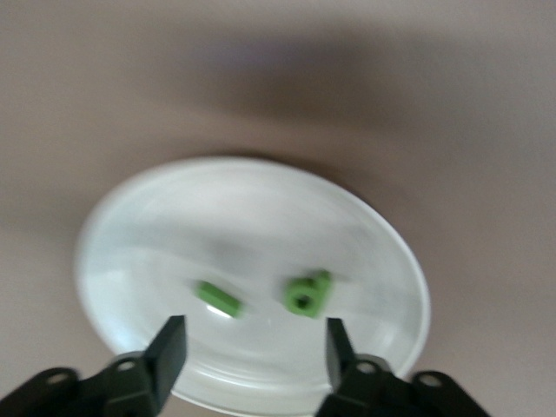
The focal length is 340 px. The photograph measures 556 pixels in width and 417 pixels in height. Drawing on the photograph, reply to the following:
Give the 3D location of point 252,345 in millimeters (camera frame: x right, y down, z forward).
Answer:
(-19, 95, 235)

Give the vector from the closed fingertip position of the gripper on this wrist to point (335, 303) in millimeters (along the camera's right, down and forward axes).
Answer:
(45, -2, 44)

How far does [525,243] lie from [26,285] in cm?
32.4

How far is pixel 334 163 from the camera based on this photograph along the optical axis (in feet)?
0.55

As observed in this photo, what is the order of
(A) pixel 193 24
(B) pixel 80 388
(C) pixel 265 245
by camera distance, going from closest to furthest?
(B) pixel 80 388
(A) pixel 193 24
(C) pixel 265 245

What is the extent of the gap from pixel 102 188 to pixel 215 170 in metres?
0.08

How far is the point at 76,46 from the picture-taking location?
0.514 ft

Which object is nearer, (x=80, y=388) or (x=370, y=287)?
(x=80, y=388)

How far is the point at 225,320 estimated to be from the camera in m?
0.23

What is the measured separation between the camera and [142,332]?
0.759 ft

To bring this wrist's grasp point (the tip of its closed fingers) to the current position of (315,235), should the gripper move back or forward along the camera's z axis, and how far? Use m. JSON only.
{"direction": "forward", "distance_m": 0.022}

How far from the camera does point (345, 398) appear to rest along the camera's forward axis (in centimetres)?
9.1

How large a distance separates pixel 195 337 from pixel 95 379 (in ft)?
0.43

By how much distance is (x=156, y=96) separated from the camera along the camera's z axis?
0.537 ft

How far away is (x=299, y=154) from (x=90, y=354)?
245 millimetres

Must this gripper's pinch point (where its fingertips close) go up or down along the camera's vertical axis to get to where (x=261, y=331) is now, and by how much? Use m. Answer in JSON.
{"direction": "down", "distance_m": 0.023}

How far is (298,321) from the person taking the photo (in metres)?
0.22

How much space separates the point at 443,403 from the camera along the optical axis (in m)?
0.09

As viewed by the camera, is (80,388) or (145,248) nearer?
(80,388)

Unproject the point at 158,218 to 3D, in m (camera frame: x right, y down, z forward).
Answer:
(-0.069, 0.005, 0.190)

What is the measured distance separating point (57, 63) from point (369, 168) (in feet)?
0.53

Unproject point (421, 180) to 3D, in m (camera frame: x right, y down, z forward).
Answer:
(0.071, -0.015, 0.167)

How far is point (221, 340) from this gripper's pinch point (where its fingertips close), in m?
0.09

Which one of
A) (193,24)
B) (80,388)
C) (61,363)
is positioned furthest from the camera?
(61,363)

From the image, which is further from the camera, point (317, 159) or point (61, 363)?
point (61, 363)

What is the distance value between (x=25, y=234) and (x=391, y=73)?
24.0 centimetres

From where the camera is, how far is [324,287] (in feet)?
0.64
